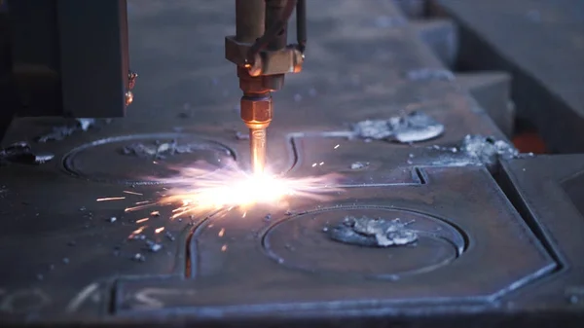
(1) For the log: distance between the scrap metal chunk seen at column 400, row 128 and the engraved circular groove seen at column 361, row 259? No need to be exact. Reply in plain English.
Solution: A straight line from the scrap metal chunk seen at column 400, row 128 to the engraved circular groove seen at column 361, row 259 would be 34 centimetres long.
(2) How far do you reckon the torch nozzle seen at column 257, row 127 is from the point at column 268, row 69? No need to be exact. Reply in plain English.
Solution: A straight line from the torch nozzle seen at column 257, row 127 to the point at column 268, row 69 would be 9 centimetres long.
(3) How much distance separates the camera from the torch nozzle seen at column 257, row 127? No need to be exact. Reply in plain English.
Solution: Looking through the camera, the torch nozzle seen at column 257, row 127 is about 126 centimetres away.
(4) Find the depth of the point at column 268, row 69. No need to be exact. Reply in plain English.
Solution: The distance from the camera to the point at column 268, row 69 is 119 centimetres.
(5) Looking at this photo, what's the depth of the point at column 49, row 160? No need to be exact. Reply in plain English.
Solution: The depth of the point at column 49, row 160 is 136 centimetres.
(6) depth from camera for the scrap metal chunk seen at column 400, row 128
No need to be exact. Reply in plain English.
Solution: Along the camera's viewing axis, the scrap metal chunk seen at column 400, row 128 is 145 centimetres out.
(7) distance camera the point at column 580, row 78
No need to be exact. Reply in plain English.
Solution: Looking through the camera, the point at column 580, row 78 is about 171 centimetres away.
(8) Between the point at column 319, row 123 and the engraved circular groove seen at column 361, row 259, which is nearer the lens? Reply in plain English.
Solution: Depth-wise, of the engraved circular groove seen at column 361, row 259 and the point at column 319, row 123, the nearer is the engraved circular groove seen at column 361, row 259.
